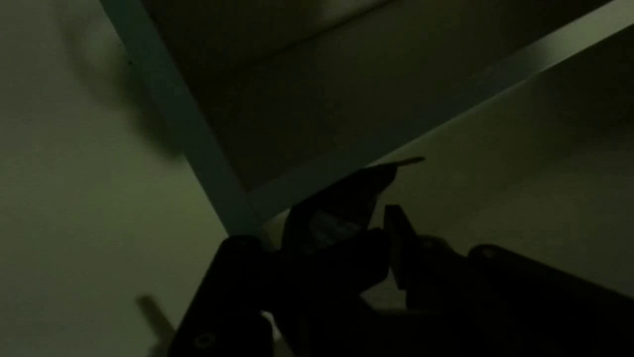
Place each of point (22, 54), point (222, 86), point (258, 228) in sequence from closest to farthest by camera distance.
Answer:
point (258, 228) < point (22, 54) < point (222, 86)

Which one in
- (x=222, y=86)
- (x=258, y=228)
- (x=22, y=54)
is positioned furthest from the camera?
(x=222, y=86)

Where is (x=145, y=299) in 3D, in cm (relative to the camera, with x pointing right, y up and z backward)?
(-25.3, -17.4, -53.1)

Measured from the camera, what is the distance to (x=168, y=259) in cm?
53.0

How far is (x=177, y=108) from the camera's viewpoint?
0.138m

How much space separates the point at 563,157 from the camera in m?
0.608

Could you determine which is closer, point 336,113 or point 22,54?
point 22,54

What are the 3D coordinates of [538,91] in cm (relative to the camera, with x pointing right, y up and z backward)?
(37.0, 14.9, -61.5)

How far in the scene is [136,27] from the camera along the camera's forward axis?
136 mm

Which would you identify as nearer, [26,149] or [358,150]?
[358,150]

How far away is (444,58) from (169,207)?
0.475 metres

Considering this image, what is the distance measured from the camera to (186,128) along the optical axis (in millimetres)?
139

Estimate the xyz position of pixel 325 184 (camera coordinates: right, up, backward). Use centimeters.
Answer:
(0.3, -0.2, -15.3)

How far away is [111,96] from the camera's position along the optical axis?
0.439m

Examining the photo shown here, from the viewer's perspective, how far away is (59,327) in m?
0.500

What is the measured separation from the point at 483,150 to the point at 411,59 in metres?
0.188

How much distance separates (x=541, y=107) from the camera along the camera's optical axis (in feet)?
2.014

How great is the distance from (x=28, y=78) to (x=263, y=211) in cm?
40.8

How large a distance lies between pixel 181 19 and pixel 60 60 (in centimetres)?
17.7

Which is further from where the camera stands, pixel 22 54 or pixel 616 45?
pixel 616 45

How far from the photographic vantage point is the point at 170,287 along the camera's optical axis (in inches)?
21.22

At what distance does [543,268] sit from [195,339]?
0.102 metres
